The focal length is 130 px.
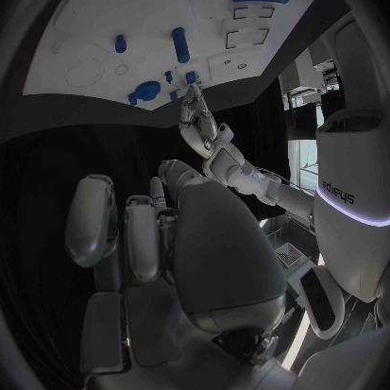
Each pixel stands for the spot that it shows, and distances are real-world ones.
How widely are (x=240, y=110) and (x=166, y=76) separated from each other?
51.55 inches

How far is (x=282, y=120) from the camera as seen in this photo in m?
1.210

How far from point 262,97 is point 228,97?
1089 millimetres

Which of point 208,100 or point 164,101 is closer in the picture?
point 164,101

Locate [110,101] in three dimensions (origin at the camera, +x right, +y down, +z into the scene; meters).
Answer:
(-0.203, -0.183, 0.232)

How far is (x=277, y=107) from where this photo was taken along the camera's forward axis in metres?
1.196

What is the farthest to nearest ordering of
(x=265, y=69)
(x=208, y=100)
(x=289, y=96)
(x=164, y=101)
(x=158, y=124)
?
(x=289, y=96)
(x=158, y=124)
(x=208, y=100)
(x=164, y=101)
(x=265, y=69)

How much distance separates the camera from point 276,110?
1.206m

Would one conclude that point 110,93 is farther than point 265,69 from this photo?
No

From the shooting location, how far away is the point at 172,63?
19.2 cm

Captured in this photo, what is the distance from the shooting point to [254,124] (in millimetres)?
1299

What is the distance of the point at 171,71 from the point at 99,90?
0.150 meters

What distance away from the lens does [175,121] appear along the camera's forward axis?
722 mm

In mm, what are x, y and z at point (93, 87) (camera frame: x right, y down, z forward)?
(-181, -159, 153)

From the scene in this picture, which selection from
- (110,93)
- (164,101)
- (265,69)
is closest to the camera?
(110,93)

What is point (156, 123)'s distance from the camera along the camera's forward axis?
2.017ft

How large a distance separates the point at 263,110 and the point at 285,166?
0.588 m

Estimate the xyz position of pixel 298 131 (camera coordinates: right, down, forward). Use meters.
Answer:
(1.244, -0.606, 1.155)

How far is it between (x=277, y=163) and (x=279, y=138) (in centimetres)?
23.9

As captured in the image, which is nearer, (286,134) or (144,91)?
(144,91)

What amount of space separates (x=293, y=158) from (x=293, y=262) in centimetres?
182.8

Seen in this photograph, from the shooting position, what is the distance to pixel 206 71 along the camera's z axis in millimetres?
244

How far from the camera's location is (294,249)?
2201mm
